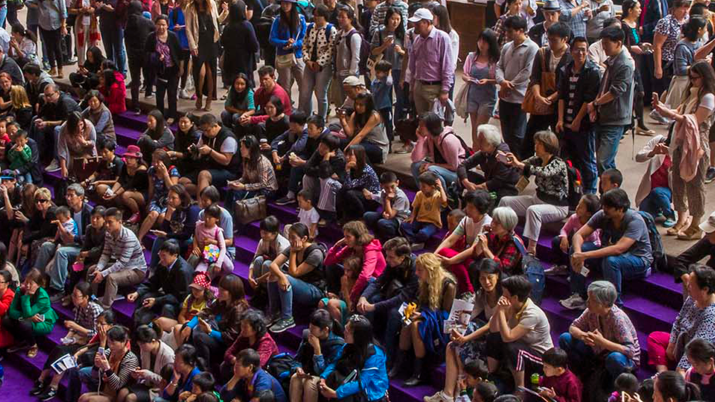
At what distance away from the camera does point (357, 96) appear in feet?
38.0

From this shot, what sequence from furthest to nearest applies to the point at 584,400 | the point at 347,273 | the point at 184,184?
the point at 184,184, the point at 347,273, the point at 584,400

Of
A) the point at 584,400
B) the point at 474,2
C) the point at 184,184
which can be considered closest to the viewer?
the point at 584,400

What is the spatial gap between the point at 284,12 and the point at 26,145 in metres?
3.23

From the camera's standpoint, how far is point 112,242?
11503 mm

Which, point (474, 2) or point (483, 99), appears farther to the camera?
point (474, 2)

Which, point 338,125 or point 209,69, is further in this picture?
point 209,69

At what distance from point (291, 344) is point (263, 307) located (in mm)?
400

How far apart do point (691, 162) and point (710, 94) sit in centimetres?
54

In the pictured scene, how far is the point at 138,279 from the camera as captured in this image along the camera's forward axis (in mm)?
11436

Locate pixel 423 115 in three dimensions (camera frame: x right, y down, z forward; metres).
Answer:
(0.63, -0.82, 11.79)

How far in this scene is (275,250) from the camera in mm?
10451

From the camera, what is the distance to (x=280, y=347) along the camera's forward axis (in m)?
10.4

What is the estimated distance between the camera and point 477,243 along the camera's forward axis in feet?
29.5

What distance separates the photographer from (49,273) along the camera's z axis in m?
12.0

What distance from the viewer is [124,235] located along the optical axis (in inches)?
451

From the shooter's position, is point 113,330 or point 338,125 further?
point 338,125

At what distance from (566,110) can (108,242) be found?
14.7 feet

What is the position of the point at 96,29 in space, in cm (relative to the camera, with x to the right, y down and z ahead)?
(-375, -246, 1756)

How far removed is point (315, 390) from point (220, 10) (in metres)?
8.13

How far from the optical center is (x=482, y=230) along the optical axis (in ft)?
30.0

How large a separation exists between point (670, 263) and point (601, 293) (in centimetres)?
195

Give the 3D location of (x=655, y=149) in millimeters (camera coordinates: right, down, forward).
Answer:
(2292, -390, 9468)
